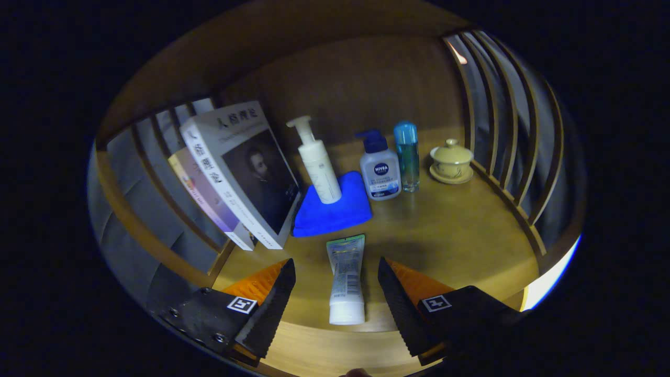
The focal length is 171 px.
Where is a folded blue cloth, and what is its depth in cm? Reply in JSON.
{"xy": [335, 209], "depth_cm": 28.0}
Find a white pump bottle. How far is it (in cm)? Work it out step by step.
Location: (317, 162)
Endpoints: (303, 165), (328, 154)
Span in pixels = sqrt((328 - 303)^2 + (165 - 154)^2) = 27 px
Physical span ≈ 4.2 cm
Depth = focal length * physical span / span in pixels = 171 * 4.2 / 27 = 26.6 cm
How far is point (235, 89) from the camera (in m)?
0.252
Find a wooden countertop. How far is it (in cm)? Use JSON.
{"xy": [450, 235], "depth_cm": 19.6}
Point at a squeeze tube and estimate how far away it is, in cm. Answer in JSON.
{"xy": [346, 278], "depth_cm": 16.7}
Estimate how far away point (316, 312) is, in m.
0.161
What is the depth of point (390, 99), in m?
0.263
